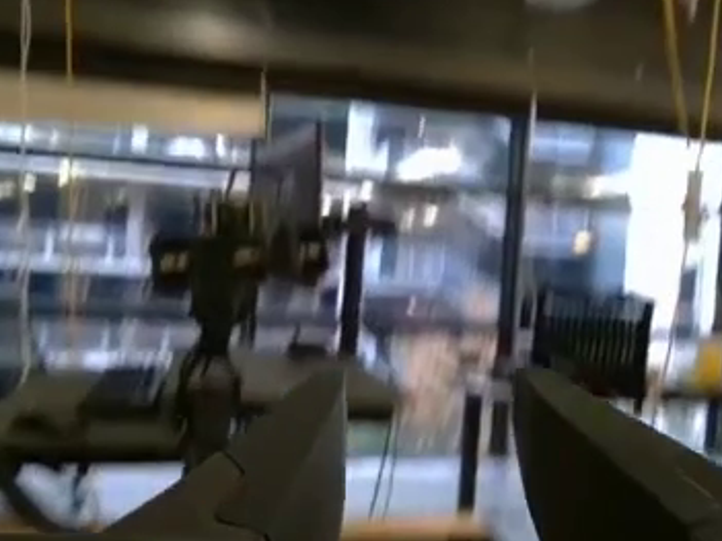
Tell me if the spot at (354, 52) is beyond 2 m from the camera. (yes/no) Yes
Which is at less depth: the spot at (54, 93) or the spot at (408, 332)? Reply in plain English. The spot at (54, 93), it seems.
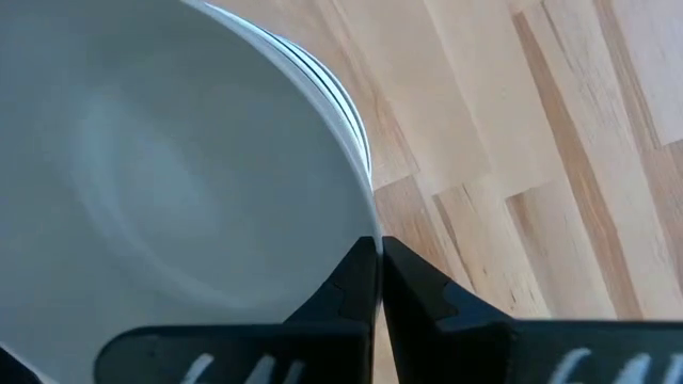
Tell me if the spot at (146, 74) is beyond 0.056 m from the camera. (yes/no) Yes
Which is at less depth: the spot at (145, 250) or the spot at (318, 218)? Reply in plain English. The spot at (318, 218), it seems.
